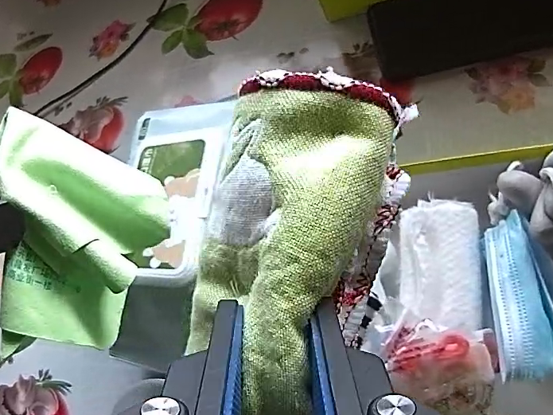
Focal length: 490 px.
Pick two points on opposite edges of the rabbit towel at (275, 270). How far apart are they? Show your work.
True span ≈ 4.6 cm
Edges: (200, 251), (365, 293)
Apparent span = sqrt((365 - 200)^2 + (293 - 251)^2) = 170 px
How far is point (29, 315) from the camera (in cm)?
16.9
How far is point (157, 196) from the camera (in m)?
0.219
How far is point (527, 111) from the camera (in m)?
0.284
